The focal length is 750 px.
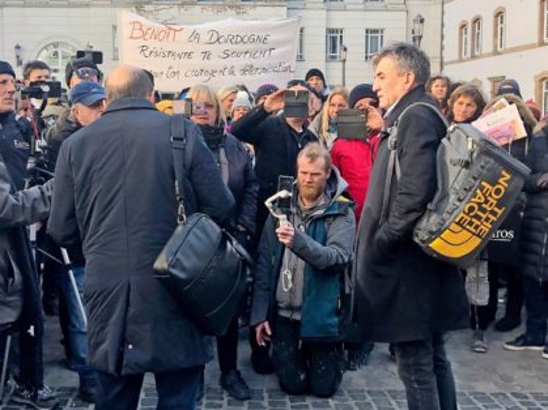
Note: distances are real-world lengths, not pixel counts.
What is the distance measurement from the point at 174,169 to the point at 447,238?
1281 mm

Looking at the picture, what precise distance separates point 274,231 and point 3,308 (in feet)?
7.21

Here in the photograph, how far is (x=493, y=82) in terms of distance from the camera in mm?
33615

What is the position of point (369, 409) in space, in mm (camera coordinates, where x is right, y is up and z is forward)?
(623, -1340, 5000)

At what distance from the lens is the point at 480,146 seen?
342 centimetres

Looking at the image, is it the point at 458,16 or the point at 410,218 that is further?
the point at 458,16

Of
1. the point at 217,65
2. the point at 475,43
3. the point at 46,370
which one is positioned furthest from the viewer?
the point at 475,43

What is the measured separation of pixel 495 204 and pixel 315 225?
6.23ft

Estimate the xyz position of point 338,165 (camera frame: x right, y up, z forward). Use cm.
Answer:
(51, 32, 604)

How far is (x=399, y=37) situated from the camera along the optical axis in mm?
45372

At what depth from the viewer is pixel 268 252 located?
5324mm

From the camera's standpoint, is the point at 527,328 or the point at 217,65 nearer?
the point at 527,328

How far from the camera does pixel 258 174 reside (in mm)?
6053

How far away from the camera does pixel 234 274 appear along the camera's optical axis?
326 cm

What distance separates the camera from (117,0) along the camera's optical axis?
41401mm

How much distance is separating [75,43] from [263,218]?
37865 millimetres

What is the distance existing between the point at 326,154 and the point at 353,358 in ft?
5.16

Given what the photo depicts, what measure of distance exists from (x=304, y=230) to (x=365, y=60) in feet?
132

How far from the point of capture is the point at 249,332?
6678 mm

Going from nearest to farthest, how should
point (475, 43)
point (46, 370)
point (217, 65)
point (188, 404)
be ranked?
point (188, 404)
point (46, 370)
point (217, 65)
point (475, 43)

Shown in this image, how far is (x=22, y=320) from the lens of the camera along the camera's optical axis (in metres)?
3.83

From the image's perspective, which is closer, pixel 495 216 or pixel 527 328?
pixel 495 216

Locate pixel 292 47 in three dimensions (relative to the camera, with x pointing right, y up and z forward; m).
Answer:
(0.29, 2.54, 12.09)
